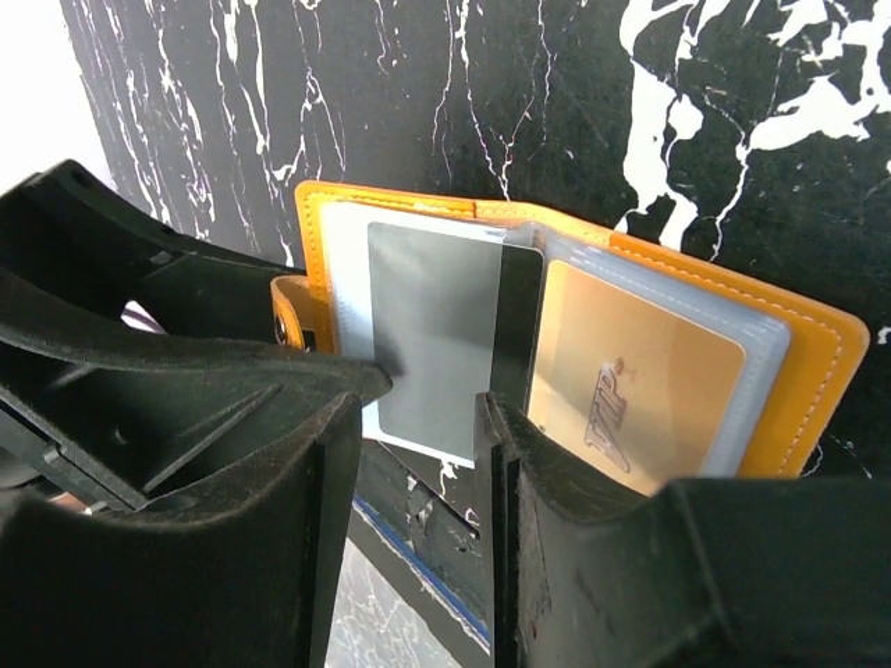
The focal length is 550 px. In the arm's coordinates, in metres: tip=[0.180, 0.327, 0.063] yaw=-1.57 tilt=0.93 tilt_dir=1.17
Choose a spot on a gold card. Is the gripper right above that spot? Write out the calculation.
Gold card: pixel (634, 383)
Where the gripper would land: (499, 360)
Offset right in the picture: about 0.042 m
Offset up in the picture: about 0.013 m, after correcting for the viewing angle (in raw pixels, the point is below the landing spot)
Picture right, in the arm's axes = (cos(yaw), sin(yaw)) = (cos(-1.57), sin(-1.57)) = (0.001, -1.000)
Picture up, in the arm's axes = (-sin(yaw), cos(yaw)) = (1.000, 0.001)
Move = offset right * picture right + offset up * picture up = 0.042 * (0.001, -1.000) + 0.013 * (1.000, 0.001) = (0.013, -0.042) m
Goal = tip + move = (0.180, 0.327) + (0.013, -0.042) = (0.193, 0.285) m
Distance to move = sqrt(0.013^2 + (-0.042)^2) = 0.044 m
Lined up (within 0.02 m)? 0.044 >= 0.02, so no
